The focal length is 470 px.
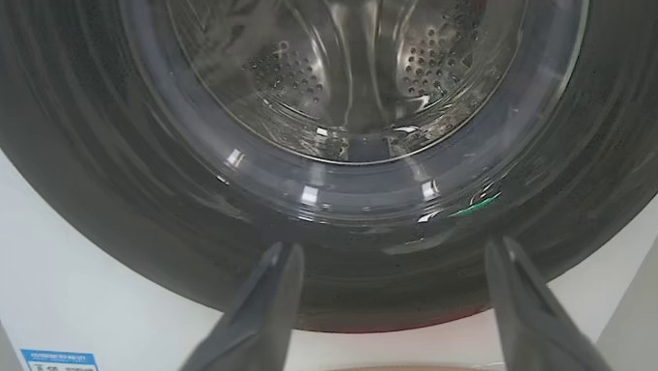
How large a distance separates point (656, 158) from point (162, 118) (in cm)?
34.2

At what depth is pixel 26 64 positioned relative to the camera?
11.40 inches

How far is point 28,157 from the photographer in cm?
31.3

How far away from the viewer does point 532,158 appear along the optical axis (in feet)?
1.058

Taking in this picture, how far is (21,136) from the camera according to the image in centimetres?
30.5

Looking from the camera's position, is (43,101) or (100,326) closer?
(43,101)

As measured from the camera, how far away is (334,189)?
39.6 centimetres

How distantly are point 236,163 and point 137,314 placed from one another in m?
0.173

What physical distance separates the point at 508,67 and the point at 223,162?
22.5 centimetres

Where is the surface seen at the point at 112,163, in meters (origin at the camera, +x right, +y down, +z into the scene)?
(-0.139, -0.014, 0.325)

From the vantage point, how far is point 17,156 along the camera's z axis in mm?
312

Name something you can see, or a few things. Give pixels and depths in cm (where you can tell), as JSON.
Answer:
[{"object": "steel drum", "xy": [356, 63]}, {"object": "washing machine door", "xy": [644, 82], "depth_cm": 27.2}]

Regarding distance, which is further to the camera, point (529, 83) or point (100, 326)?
point (100, 326)

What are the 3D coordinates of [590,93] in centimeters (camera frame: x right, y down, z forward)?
(17.3, -6.1, 28.7)

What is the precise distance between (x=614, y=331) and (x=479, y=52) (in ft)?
1.872

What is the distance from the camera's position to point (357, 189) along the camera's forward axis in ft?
1.297

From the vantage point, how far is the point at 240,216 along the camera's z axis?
363 millimetres
